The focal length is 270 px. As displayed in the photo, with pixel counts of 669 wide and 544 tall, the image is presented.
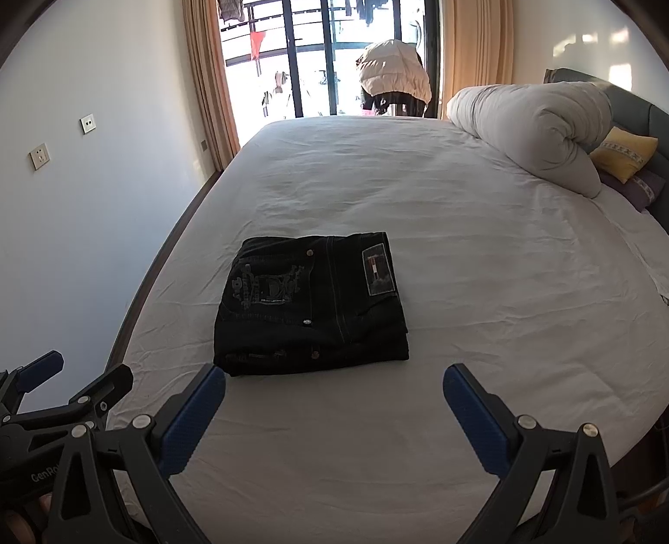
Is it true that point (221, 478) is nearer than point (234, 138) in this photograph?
Yes

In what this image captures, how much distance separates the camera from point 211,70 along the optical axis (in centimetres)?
161.2

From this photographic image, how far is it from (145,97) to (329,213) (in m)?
1.698

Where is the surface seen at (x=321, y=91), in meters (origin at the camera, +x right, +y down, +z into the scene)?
(-0.117, -1.703, 2.103)

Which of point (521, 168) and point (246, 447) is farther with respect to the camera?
point (521, 168)

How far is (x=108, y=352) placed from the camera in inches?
40.36

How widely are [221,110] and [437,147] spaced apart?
196.2 centimetres

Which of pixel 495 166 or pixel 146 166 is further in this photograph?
pixel 146 166

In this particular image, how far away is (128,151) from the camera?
112.2cm

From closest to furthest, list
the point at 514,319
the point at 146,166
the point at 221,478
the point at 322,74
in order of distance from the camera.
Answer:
the point at 221,478 → the point at 514,319 → the point at 146,166 → the point at 322,74

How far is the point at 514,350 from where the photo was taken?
32.4 cm

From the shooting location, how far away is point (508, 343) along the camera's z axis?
1.090 ft

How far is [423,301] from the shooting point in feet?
1.299

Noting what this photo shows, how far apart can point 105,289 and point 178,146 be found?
1.224 metres

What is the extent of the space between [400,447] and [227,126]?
261.7cm

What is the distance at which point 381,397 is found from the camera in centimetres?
30.1

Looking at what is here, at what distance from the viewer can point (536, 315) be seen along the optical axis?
1.190ft

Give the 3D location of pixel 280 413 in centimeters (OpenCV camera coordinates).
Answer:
(-6.6, 17.2, 28.9)

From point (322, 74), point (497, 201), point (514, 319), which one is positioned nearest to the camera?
point (514, 319)

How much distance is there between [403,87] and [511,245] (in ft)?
6.044

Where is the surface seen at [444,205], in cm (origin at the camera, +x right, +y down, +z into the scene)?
(26.9, -16.5, 60.5)

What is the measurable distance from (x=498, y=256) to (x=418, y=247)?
0.176 meters

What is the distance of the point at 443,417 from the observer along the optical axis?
27.4cm
